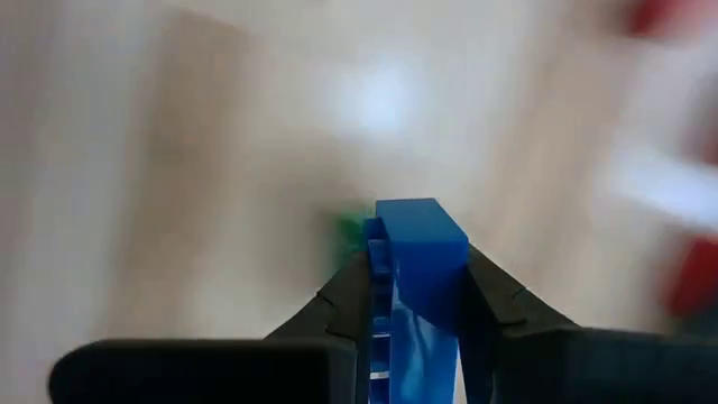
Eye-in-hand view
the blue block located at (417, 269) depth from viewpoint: 8 centimetres
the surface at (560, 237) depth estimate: 26 centimetres
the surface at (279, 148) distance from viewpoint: 19 centimetres
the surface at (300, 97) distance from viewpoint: 19 centimetres
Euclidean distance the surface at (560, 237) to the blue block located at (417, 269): 22 centimetres
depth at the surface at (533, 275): 26 centimetres
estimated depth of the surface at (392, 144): 21 centimetres
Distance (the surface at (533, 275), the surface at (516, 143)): 10 centimetres
